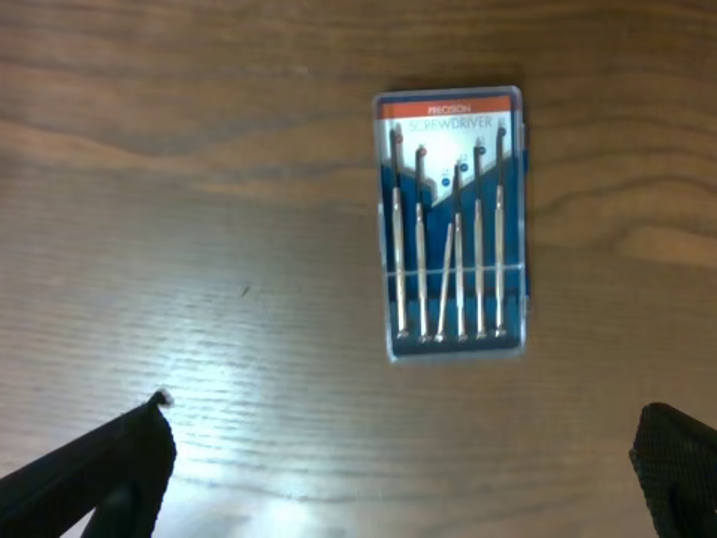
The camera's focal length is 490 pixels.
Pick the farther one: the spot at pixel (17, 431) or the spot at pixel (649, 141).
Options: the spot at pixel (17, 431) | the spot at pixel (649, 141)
the spot at pixel (17, 431)
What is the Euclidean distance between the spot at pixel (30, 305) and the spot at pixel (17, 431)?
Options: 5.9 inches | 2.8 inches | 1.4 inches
2.8 inches
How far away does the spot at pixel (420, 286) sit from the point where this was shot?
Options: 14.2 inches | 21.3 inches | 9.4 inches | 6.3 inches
9.4 inches
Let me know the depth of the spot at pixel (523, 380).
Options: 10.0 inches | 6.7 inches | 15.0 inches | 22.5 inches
10.0 inches
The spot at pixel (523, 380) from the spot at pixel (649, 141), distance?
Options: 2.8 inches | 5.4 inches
5.4 inches
